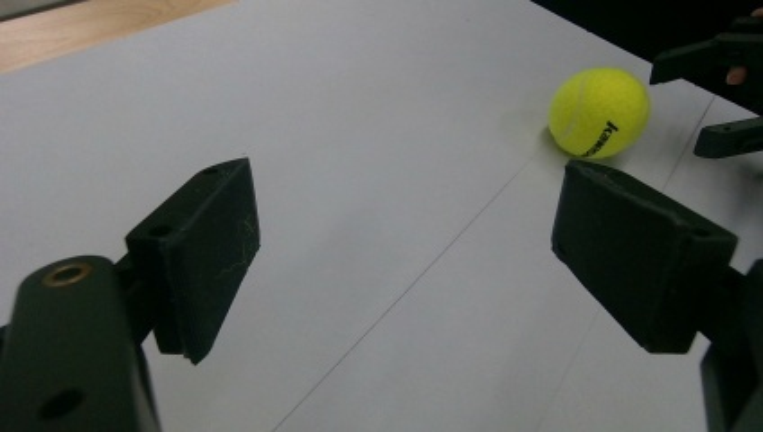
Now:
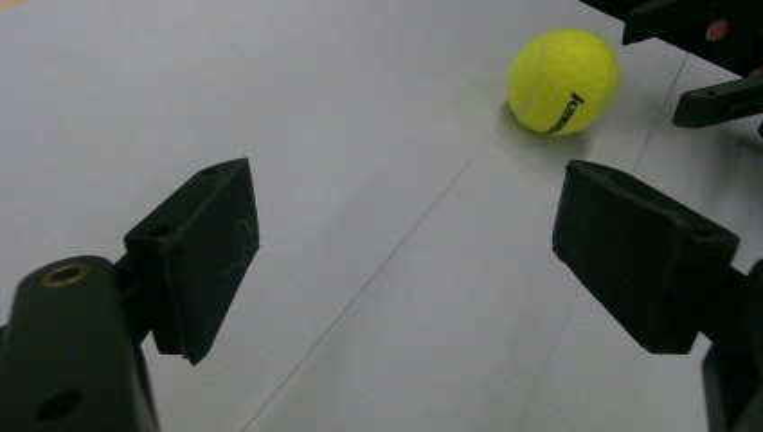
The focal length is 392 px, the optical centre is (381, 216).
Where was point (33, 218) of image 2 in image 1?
[165, 196]
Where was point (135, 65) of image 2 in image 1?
[238, 81]
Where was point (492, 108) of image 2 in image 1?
[533, 133]
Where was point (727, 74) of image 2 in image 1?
[748, 114]
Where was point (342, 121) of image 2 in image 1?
[406, 136]
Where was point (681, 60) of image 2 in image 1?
[707, 100]
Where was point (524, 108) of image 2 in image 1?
[564, 133]
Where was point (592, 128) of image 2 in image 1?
[624, 154]
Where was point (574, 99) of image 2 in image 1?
[609, 127]
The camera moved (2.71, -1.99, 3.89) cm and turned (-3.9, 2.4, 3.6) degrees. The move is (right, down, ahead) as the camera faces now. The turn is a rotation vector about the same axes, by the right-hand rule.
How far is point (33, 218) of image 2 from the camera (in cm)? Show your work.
In image 1: (165, 196)
Lens distortion: small
Corrected for the turn = (165, 196) rotated by (3.9, -2.4, -3.6) degrees = (140, 183)
Disparity in x = 140 - 33 = 107 px
Pixels from centre = 140 - 381 = -241 px
Depth = (focal length * move right - pixels from centre * move ahead) / disparity = (392 * 2.71 - (-241) * 3.89) / 107 = (1062.32 - (-937.49)) / 107 = 1999.81 / 107 = 18.7 cm
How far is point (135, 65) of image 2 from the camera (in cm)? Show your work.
In image 1: (238, 81)
Lens distortion: small
Corrected for the turn = (238, 81) rotated by (3.9, -2.4, -3.6) degrees = (206, 58)
Disparity in x = 206 - 135 = 71 px
Pixels from centre = 206 - 381 = -175 px
Depth = (focal length * move right - pixels from centre * move ahead) / disparity = (392 * 2.71 - (-175) * 3.89) / 71 = (1062.32 - (-680.75)) / 71 = 1743.07 / 71 = 24.6 cm
